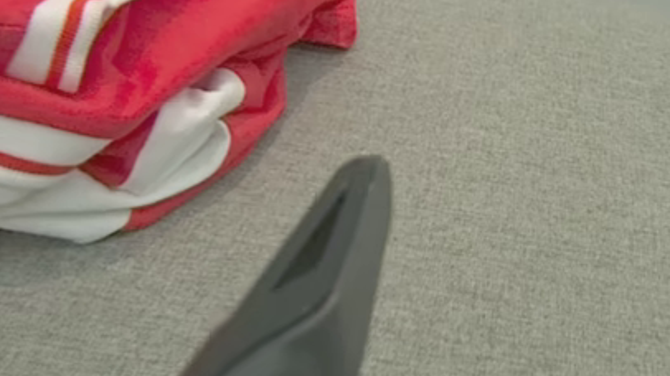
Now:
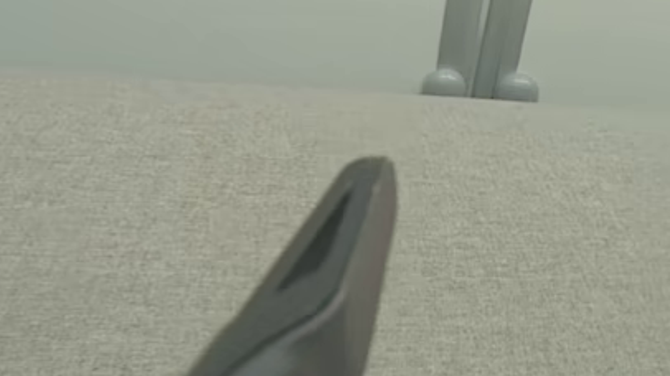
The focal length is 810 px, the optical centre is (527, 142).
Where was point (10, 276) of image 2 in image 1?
[397, 81]
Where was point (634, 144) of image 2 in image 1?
out of view
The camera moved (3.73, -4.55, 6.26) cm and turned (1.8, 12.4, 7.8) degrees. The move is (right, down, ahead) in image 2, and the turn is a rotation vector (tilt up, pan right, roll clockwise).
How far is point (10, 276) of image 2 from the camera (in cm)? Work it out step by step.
Match in image 1: (397, 81)
Lens distortion: too large to triangulate
Estimated depth ≈ 25.4 cm
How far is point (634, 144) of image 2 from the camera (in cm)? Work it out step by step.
Match in image 1: out of view, so can't triangulate
Estimated depth ≈ 41.8 cm
